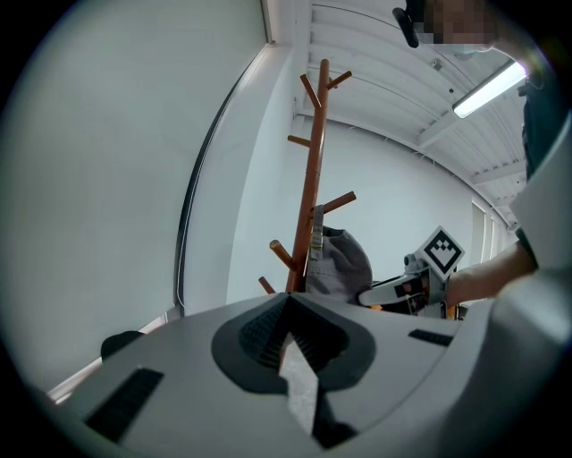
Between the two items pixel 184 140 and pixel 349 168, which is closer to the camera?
pixel 184 140

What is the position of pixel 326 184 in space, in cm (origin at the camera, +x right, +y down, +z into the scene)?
(45.5, -50.3, 146.1)

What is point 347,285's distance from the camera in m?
0.210

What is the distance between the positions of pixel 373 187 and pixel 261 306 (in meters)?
1.826

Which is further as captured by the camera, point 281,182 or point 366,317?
point 281,182

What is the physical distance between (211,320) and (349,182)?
5.589 ft

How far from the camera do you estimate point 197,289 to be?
51.3cm

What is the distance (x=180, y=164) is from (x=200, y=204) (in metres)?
0.185

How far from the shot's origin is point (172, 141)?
0.334m

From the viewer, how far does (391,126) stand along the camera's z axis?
1.312 m

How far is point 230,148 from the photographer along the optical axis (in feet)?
1.702

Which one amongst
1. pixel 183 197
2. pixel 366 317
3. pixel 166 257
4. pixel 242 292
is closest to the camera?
pixel 366 317

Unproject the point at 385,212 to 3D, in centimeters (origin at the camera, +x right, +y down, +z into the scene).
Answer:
(122.1, -20.3, 144.3)

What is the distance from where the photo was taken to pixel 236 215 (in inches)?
20.24

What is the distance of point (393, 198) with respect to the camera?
1.444 m

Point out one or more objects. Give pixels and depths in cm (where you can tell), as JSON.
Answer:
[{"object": "cap", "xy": [340, 264]}, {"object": "rack", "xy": [310, 196], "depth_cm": 26.2}]

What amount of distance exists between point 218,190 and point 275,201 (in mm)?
888

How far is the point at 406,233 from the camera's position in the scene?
1435mm
